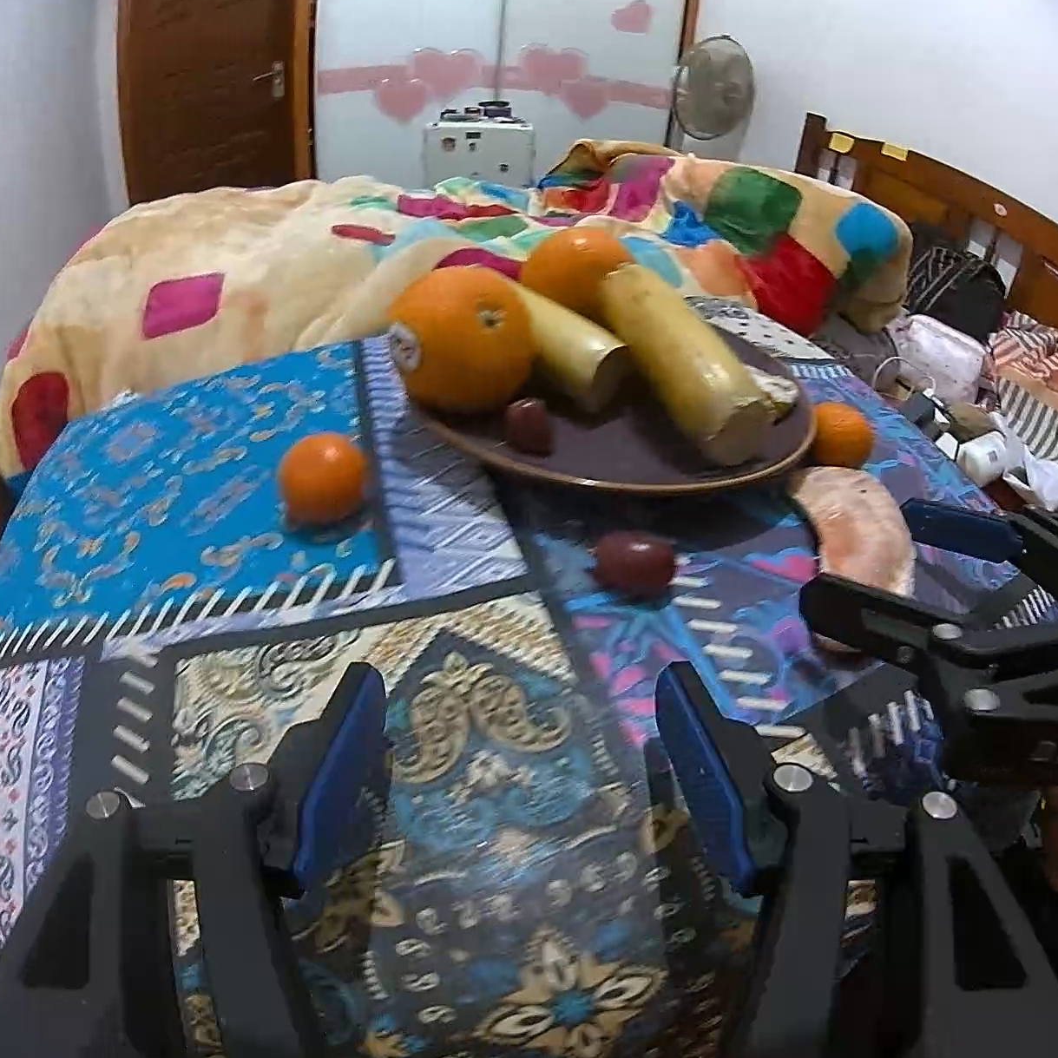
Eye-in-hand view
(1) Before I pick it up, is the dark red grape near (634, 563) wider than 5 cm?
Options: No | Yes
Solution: No
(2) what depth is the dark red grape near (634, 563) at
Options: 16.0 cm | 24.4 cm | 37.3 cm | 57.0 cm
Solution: 16.0 cm
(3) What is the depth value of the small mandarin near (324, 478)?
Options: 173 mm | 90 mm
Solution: 173 mm
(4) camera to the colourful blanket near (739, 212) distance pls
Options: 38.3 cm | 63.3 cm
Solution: 63.3 cm
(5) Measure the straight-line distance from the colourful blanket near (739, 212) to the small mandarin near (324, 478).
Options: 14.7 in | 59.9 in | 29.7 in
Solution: 29.7 in
